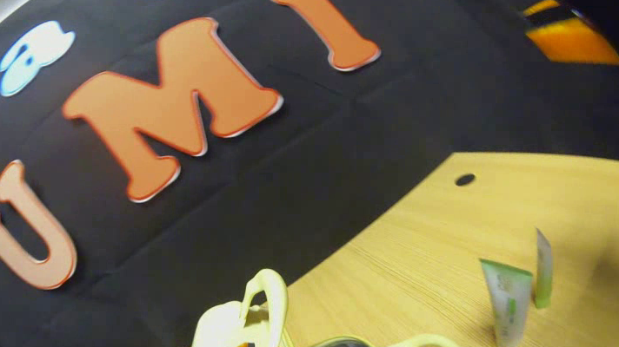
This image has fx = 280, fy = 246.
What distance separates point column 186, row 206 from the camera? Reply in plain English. Depth: 536 millimeters.
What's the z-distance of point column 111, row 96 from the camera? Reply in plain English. Roughly 454 millimeters from the viewpoint.
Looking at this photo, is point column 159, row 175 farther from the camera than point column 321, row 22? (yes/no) no
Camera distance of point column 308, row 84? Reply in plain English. Close to 616 millimeters.
